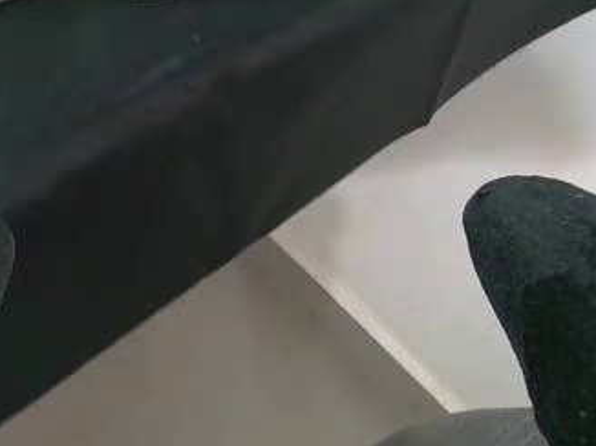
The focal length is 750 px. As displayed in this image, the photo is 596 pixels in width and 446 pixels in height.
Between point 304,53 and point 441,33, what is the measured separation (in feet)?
0.30

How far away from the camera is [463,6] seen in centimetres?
32.6

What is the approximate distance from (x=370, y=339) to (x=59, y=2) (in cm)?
83.0

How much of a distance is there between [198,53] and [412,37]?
111mm

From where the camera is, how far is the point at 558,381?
83 mm

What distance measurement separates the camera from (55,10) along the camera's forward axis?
8.64 inches

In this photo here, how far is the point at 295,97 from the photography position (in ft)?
0.88

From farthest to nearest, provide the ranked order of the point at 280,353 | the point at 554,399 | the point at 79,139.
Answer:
1. the point at 280,353
2. the point at 79,139
3. the point at 554,399

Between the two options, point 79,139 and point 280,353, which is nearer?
point 79,139

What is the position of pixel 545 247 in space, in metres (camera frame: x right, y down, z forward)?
(0.028, 0.003, 0.090)

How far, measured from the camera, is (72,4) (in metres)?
0.22

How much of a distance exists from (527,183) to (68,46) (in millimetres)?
158

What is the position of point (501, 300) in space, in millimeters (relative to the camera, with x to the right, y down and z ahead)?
(24, 9, 96)

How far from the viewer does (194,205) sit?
26.0cm

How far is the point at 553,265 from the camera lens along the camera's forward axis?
0.09m

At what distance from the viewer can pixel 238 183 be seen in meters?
0.27

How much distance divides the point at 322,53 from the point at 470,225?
0.17m

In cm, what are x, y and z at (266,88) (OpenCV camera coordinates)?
(-1.1, -4.6, 25.2)

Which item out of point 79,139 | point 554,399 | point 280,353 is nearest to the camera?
point 554,399

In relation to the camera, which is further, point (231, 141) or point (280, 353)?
point (280, 353)

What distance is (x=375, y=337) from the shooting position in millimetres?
996

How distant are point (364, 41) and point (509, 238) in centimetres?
19.9

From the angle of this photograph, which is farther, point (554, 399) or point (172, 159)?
point (172, 159)
